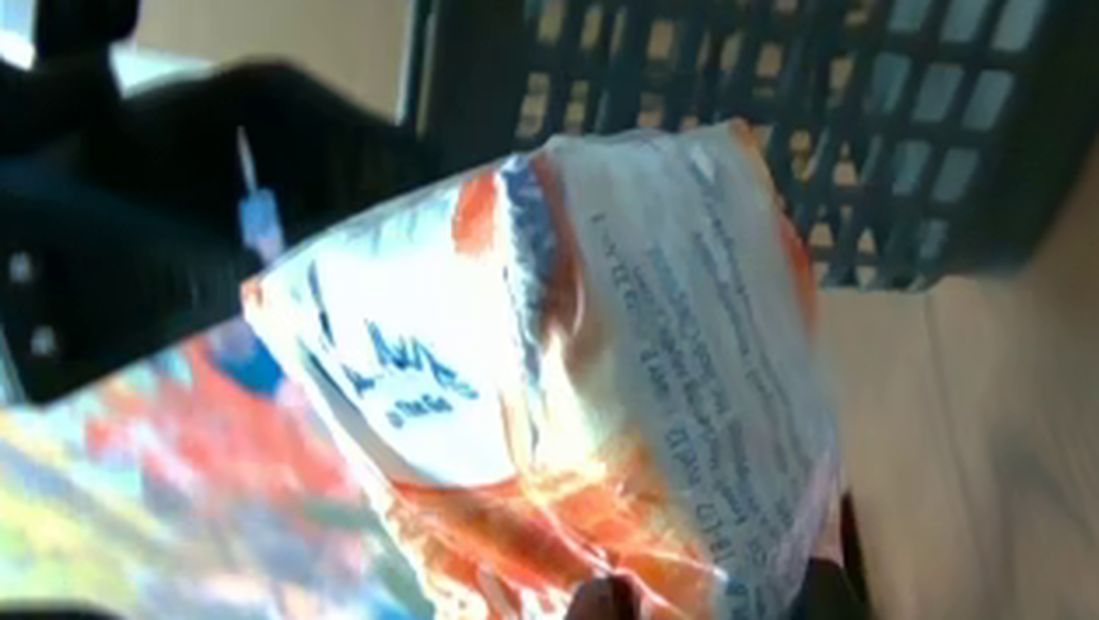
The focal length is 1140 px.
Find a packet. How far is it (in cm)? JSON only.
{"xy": [537, 327], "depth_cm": 7.6}
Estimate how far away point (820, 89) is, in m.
0.455
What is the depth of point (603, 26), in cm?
42.5
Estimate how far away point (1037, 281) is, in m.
0.503
